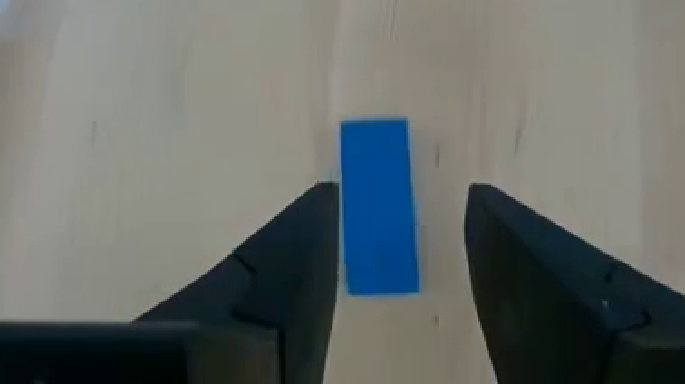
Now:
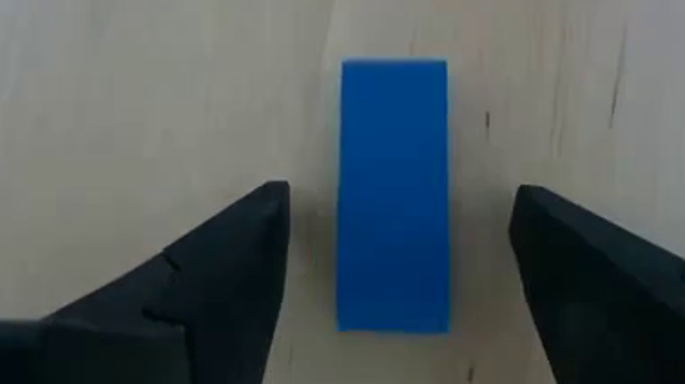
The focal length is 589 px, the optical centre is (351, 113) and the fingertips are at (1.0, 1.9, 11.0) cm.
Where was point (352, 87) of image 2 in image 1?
[348, 139]
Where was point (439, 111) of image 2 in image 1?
[405, 154]
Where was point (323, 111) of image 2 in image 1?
[329, 158]
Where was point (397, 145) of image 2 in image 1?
[379, 178]
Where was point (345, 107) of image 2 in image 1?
[343, 154]
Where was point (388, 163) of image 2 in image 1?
[374, 190]
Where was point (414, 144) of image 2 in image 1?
[390, 176]
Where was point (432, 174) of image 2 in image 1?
[402, 197]
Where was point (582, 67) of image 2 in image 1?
[496, 120]
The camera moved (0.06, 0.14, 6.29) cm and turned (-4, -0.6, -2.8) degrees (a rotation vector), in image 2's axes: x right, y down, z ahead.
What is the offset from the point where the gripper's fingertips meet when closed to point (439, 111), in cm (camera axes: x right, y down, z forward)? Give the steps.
Same point in image 1: (405, 154)
Lens distortion: small
Without the rotation = (405, 154) rotated by (4, 0.6, 2.8) degrees = (410, 116)
Parallax in x = 410 - 439 = -29 px
Pixels from centre = 410 - 351 = 59 px
Depth = (focal length * move right - pixels from centre * move ahead) / parallax = (589 * 0.06 - 59 * 6.29) / (-29) = (35.34 - 371.11) / (-29) = -335.77 / (-29) = 11.6 cm
Right of the camera = (x - centre x) * depth / focal length = (439 - 351) * 11.6 / 589 = 1.7 cm
Down from the camera = (y - centre y) * depth / focal length = (111 - 113) * 11.6 / 589 = 0.0 cm
Offset = (right, down, depth) - fingertips = (1.7, 0.0, 11.6) - (1.0, 1.9, 11.0) = (0.7, -1.9, 0.6) cm
Between the fingers? maybe
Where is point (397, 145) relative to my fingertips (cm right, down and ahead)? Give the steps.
Same point in image 1: (379, 178)
Lens distortion: small, but there's too little parallax to triangulate reliably
Depth by eye ≈ 10.6 cm
Right of the camera = (x - centre x) * depth / focal length = (397 - 351) * 10.6 / 589 = 0.8 cm
Down from the camera = (y - centre y) * depth / focal length = (145 - 113) * 10.6 / 589 = 0.6 cm
Offset = (right, down, depth) - fingertips = (0.8, 0.6, 10.6) - (1.0, 1.9, 11.0) = (-0.2, -1.3, -0.4) cm
Between the fingers? maybe
